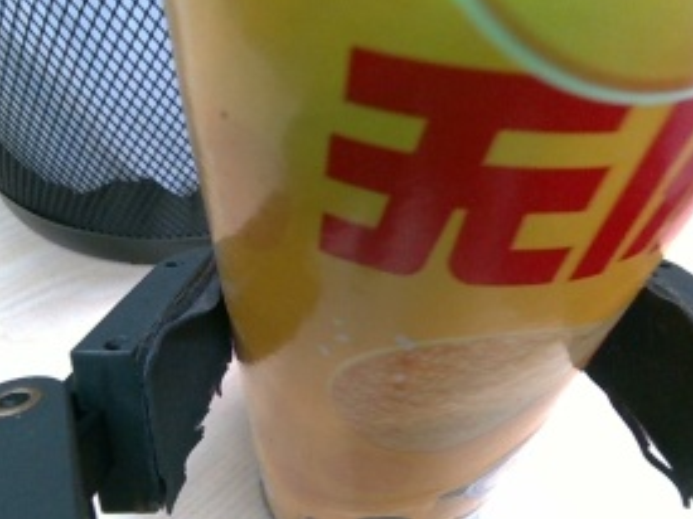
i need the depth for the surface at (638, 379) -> 3.4 in.
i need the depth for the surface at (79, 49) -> 6.4 in.
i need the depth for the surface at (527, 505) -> 6.5 in.
